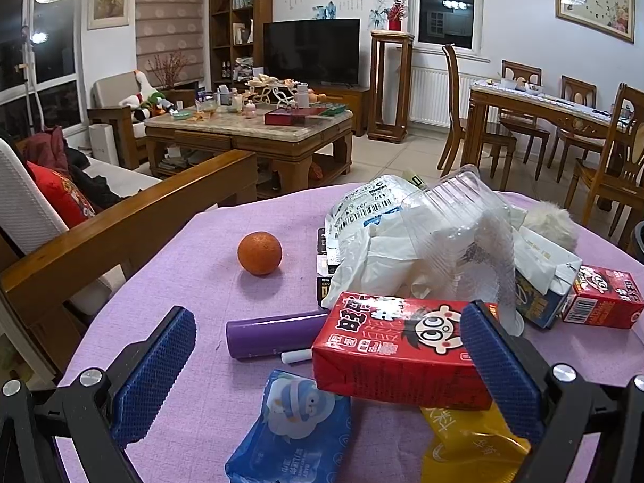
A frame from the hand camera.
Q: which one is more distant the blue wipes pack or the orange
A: The orange.
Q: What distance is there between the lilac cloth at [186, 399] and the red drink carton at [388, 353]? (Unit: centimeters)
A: 14 centimeters.
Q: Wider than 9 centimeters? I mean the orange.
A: No.
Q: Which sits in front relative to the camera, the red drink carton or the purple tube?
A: The red drink carton.
